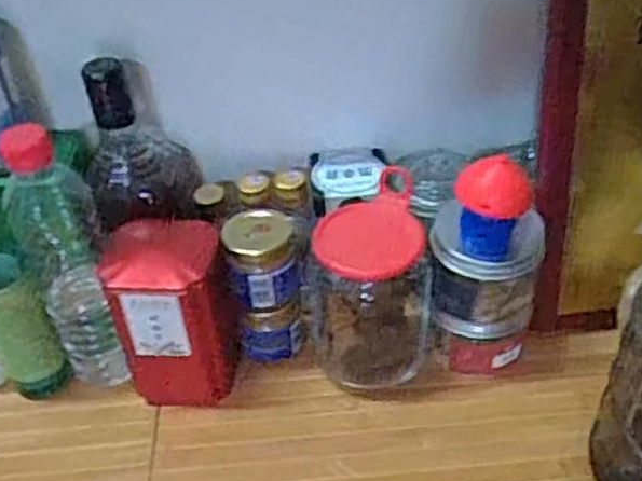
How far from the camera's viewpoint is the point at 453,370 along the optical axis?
657 millimetres

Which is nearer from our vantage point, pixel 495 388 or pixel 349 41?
pixel 495 388

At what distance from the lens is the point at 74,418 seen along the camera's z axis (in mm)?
648

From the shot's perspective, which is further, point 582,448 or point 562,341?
point 562,341

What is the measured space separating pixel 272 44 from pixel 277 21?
32 mm

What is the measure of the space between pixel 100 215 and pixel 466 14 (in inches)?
12.94

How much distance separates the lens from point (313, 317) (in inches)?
25.87

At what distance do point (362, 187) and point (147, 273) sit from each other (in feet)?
0.614

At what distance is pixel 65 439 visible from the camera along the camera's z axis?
633 mm

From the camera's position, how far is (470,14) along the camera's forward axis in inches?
25.02

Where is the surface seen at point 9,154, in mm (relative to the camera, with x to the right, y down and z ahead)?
(-207, -57, 543)

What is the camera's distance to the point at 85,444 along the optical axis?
628mm

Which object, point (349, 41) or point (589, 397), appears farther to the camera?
point (349, 41)

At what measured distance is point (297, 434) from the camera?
0.626 metres

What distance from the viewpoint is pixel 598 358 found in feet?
2.152

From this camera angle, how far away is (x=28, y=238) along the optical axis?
59.1cm

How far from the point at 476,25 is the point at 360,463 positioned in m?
0.365

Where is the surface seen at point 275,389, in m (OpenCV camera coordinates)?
(-0.038, 0.125, 0.660)

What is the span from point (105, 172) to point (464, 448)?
1.158 feet

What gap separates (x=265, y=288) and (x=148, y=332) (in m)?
0.094

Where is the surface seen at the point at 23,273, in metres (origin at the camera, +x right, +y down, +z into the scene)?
(-0.221, 0.025, 0.602)
